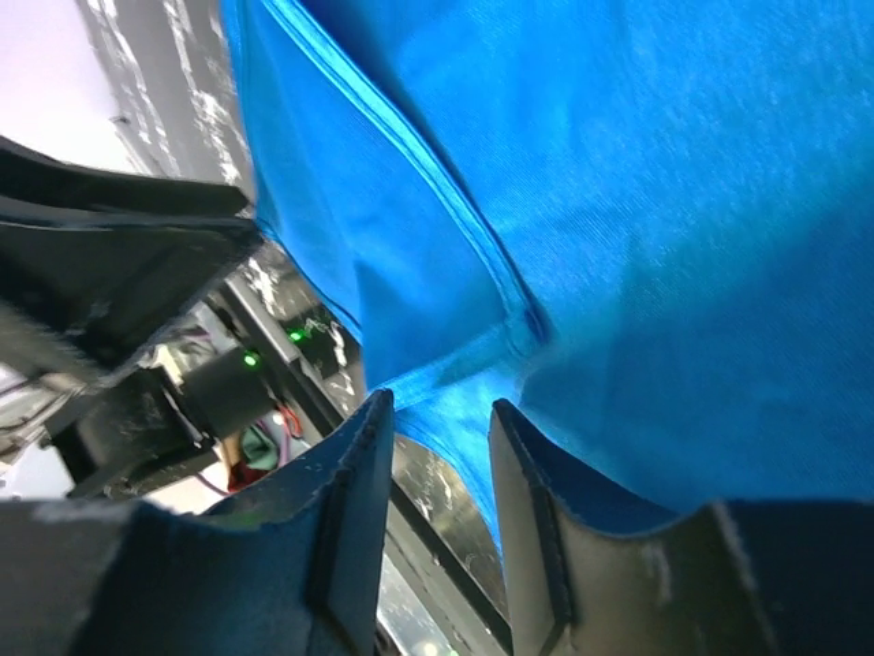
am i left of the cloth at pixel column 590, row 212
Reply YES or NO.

YES

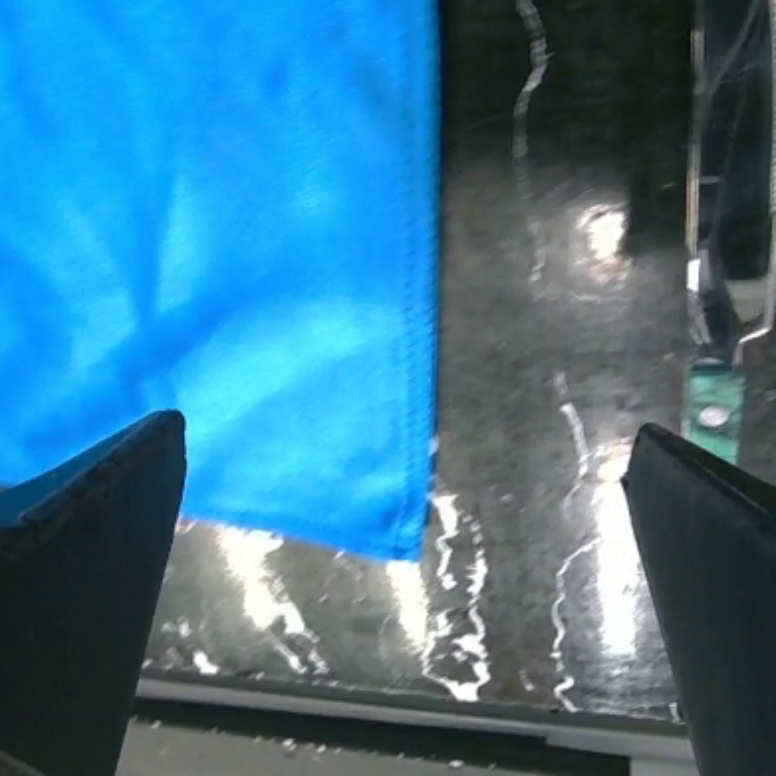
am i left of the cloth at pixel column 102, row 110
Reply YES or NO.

NO

